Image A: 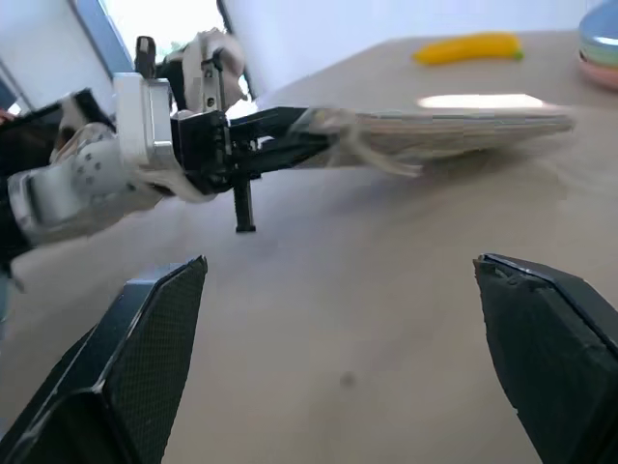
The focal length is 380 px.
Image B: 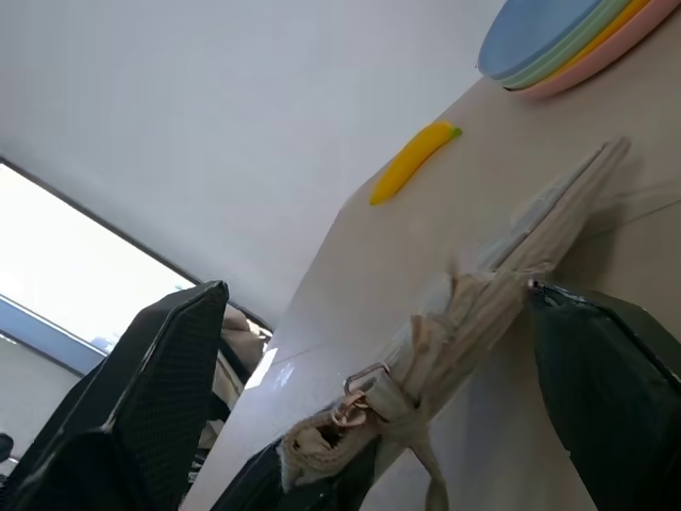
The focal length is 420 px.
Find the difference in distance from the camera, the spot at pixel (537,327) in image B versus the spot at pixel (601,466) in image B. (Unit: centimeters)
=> Just about 2.3 centimetres.
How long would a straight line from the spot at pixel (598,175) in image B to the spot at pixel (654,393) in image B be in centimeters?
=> ~14.1 centimetres
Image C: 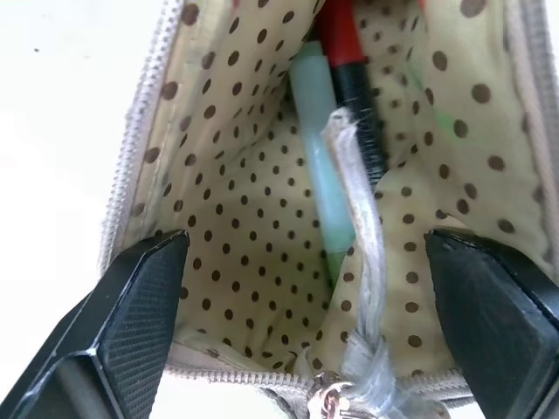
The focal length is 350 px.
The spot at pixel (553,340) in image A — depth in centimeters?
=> Somewhere near 6.7 centimetres.
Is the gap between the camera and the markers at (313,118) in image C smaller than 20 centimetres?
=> yes
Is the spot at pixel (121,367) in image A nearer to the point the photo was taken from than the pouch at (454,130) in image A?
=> yes
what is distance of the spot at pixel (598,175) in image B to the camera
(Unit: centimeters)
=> It's about 17.5 centimetres away.
